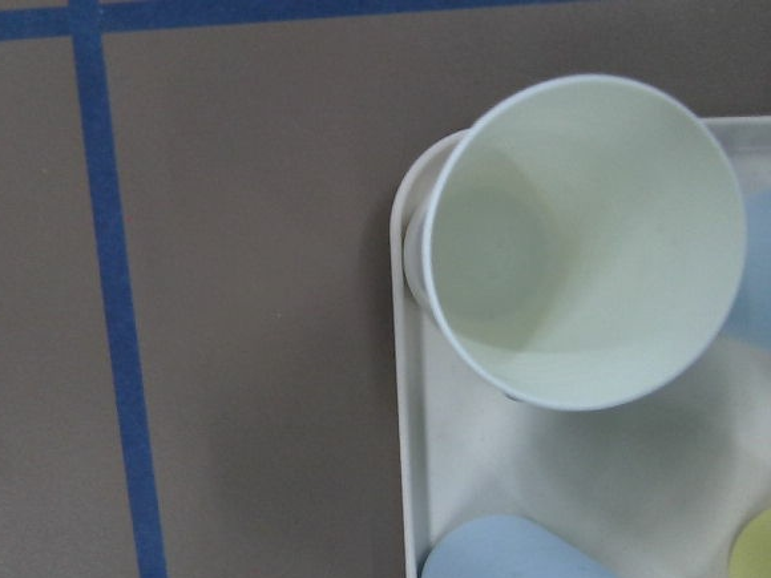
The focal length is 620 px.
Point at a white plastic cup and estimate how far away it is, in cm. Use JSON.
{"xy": [574, 238], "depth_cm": 21.3}
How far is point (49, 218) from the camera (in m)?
0.211
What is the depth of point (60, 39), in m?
0.207
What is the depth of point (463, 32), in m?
0.219
